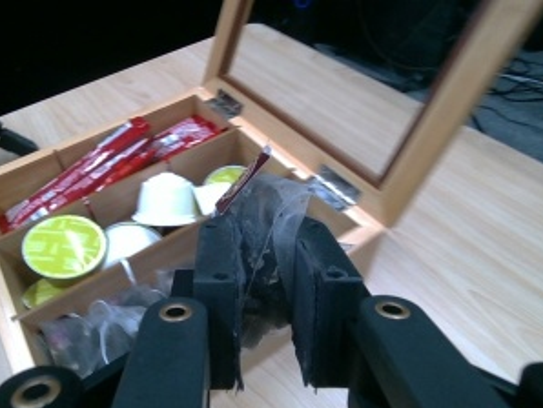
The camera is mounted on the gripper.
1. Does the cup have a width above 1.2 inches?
Yes.
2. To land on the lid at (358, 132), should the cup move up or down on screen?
Up.
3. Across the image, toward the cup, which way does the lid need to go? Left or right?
Left.
